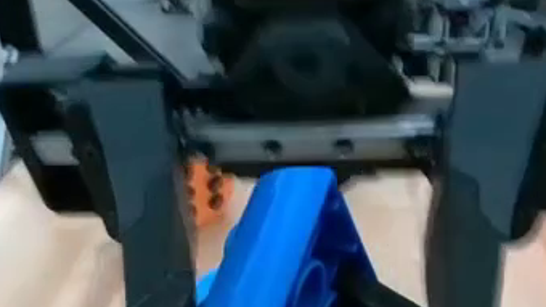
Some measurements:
For this photo, is point x=529, y=161 or point x=108, y=301 closer to the camera?
Point x=529, y=161.
distance camera point x=532, y=158
5 inches.
Give me the range from the camera to point x=358, y=299.
3 inches.
Looking at this photo, what's the depth of point x=376, y=42?
6 inches.
